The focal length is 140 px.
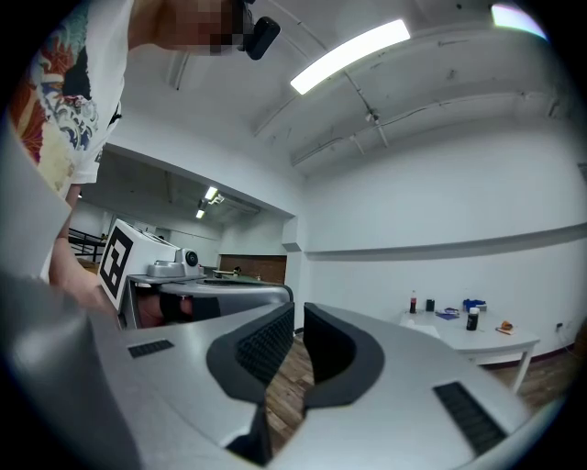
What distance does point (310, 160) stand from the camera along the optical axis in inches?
102.04

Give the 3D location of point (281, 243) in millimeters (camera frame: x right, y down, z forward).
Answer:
(-320, 251, 3261)

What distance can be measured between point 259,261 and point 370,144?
12.677ft

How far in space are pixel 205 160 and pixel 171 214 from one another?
5.712 metres

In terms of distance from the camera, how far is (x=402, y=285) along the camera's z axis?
1.420 metres

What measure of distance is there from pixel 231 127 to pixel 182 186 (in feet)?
12.755

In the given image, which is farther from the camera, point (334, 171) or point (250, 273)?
point (250, 273)

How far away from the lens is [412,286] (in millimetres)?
1328

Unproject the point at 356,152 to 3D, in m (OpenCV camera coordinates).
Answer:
(1.126, -1.466, 2.202)

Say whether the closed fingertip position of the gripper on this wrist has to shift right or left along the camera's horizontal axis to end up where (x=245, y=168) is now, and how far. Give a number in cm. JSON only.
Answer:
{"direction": "left", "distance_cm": 78.2}

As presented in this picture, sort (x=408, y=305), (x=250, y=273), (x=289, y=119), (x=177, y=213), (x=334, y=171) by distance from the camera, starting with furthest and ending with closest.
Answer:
(x=177, y=213)
(x=250, y=273)
(x=334, y=171)
(x=289, y=119)
(x=408, y=305)

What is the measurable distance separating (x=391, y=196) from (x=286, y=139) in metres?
2.100

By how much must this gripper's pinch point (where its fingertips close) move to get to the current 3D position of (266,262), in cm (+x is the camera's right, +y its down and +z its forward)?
(-76.1, 76.3, 358.7)

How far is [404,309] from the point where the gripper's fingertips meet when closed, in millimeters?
2015

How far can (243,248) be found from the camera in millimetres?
4673

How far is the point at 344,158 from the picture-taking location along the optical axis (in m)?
2.392

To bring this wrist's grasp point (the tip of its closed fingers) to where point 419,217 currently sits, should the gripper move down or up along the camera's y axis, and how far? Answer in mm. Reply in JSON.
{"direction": "up", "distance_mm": 247}

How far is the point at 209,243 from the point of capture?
6.112 meters

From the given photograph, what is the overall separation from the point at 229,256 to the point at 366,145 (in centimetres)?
614.1

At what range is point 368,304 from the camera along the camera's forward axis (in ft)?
5.448

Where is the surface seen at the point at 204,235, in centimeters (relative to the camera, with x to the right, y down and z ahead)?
(-434.2, 11.1, 596.7)

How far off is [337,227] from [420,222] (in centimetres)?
117.3

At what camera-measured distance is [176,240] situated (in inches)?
202.78

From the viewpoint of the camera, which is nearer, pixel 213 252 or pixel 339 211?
pixel 339 211

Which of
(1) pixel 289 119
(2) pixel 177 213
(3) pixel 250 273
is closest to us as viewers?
(1) pixel 289 119

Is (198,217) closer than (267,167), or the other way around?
(267,167)

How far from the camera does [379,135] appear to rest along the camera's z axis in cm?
172.3
